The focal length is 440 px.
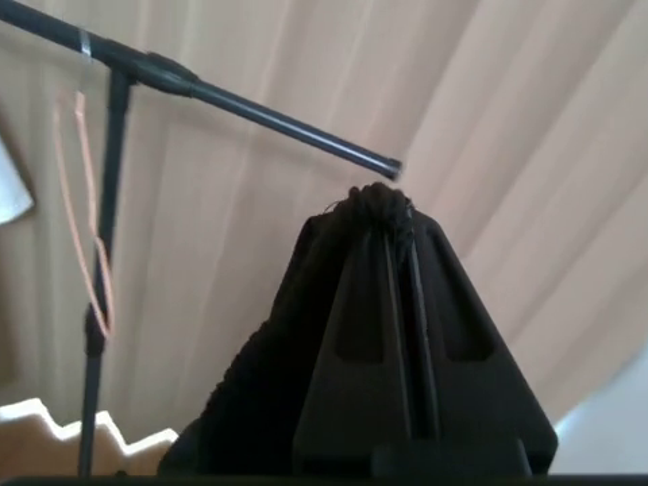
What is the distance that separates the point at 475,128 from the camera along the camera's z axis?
2.237 feet

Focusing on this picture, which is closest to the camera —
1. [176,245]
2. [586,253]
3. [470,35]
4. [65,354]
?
[470,35]

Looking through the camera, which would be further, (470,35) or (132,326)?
(132,326)

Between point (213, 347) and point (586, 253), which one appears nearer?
point (586, 253)

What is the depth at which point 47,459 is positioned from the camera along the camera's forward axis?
1.226 meters

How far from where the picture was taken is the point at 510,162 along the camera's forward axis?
2.292ft

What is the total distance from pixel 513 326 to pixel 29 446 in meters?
1.278

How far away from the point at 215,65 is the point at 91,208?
1.246ft

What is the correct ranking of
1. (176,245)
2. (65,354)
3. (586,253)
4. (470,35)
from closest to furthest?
(470,35) → (586,253) → (176,245) → (65,354)

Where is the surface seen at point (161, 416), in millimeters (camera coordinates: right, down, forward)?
(-438, 473, 1242)

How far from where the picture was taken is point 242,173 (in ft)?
2.651

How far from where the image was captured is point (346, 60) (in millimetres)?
666

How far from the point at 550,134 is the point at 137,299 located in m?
0.885

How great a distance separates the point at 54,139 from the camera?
0.786 meters

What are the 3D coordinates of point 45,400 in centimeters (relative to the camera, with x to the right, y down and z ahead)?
(-71.8, 40.8, 120.6)

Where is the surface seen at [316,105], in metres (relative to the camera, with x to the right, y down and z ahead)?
(-0.009, -0.220, 0.712)

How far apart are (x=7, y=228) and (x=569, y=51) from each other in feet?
3.358

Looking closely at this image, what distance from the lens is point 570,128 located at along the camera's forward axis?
652 millimetres

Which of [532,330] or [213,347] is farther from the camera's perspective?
[213,347]

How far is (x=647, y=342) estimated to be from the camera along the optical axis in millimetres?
846

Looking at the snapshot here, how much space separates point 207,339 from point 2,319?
0.461m

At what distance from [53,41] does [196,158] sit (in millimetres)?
353

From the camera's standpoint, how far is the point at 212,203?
84.9 cm
